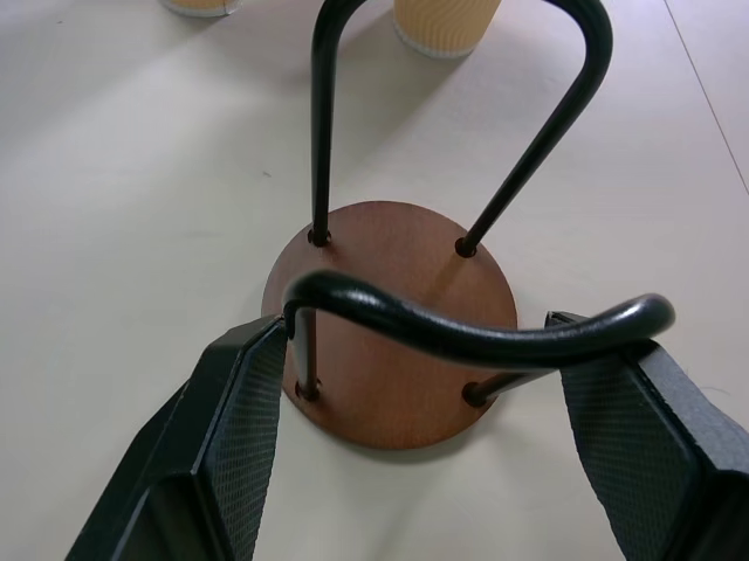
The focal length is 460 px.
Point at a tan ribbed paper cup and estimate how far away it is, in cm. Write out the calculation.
Position in the image: (440, 28)
Edges: (396, 29), (487, 29)
Size in the image = 487 − 396 = 91 px
True size ≈ 5.2 cm
Depth = focal length × true size / size in the image = 460 × 5.2 / 91 = 26.3 cm
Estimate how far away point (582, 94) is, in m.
0.114
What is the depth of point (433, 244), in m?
0.207
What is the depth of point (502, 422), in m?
0.184
